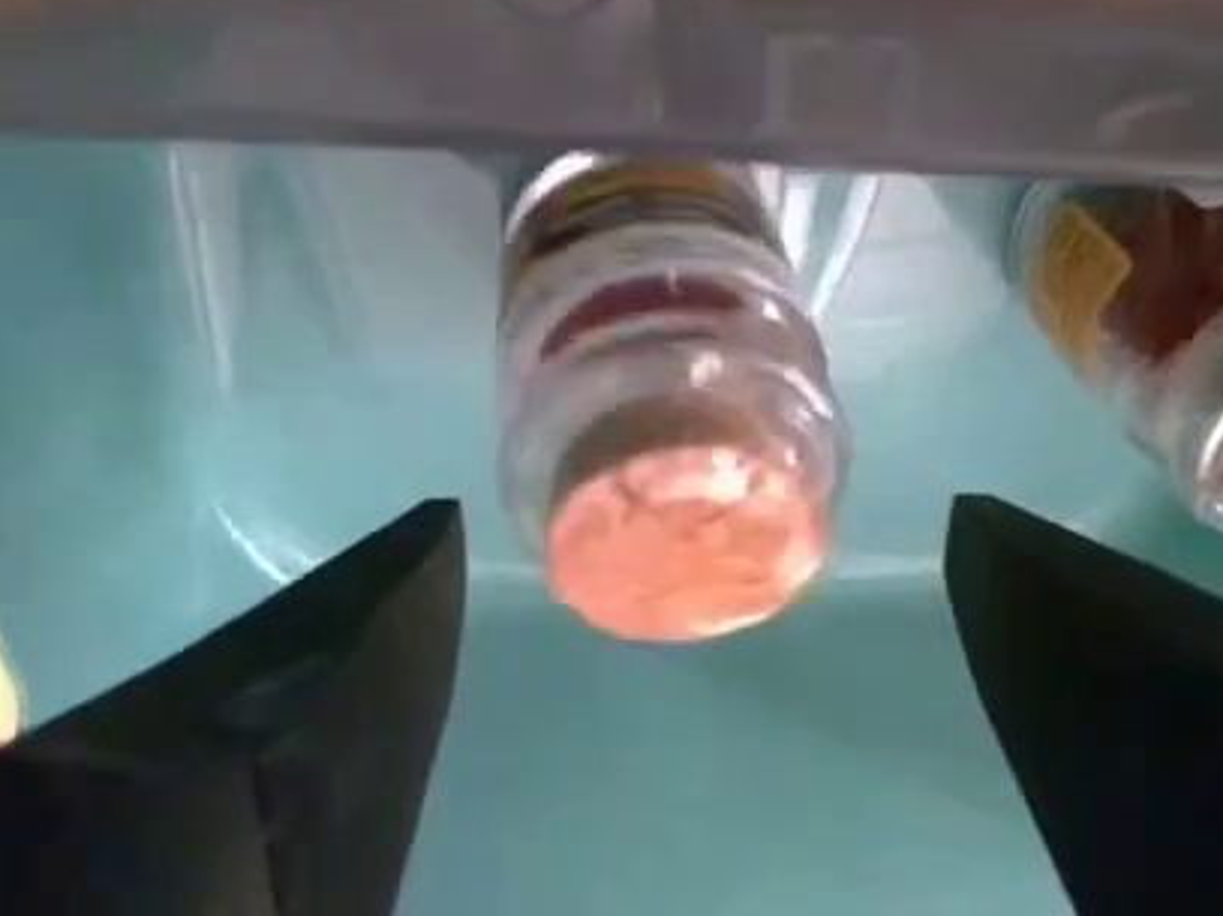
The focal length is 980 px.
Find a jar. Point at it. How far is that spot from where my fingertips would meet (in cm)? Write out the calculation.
Where the fingertips would meet: pixel (711, 542), depth ≈ 10.9 cm
Jar: pixel (671, 424), depth ≈ 9.0 cm
Forward = object depth - fingertip depth = 9.0 - 10.9 = -1.9 cm
Right of the fingertips ≈ -0.6 cm
Down from the fingertips ≈ -1.4 cm
Straight-line distance = √(forward² + right² + down²) = √((-1.9)² + (-0.6)² + (-1.4)²) = 2.4 cm
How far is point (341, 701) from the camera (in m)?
0.072
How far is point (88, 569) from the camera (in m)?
0.132
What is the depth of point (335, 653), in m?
0.071
